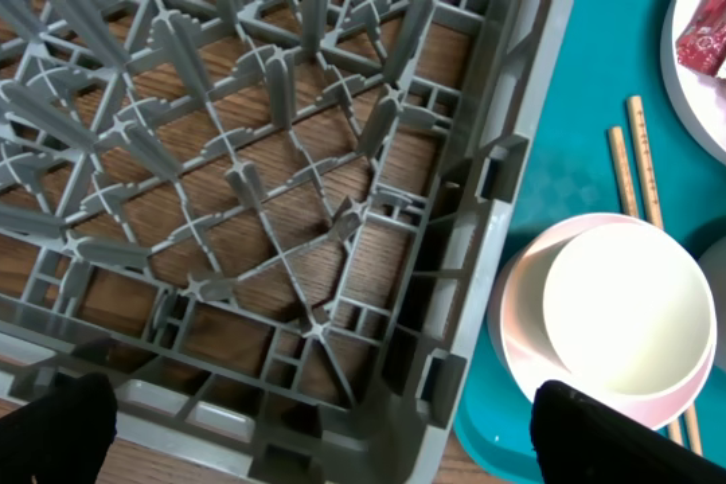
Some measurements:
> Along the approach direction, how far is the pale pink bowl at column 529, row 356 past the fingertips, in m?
Roughly 0.11 m.
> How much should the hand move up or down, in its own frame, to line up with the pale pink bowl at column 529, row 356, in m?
Down by 0.08 m.
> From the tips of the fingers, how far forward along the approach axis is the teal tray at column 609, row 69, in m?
Roughly 0.24 m.
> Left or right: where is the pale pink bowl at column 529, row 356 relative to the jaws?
Right.
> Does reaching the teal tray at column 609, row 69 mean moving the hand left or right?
Right.
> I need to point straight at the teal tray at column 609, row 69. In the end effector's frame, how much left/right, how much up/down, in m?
Right by 0.19 m, up by 0.05 m.
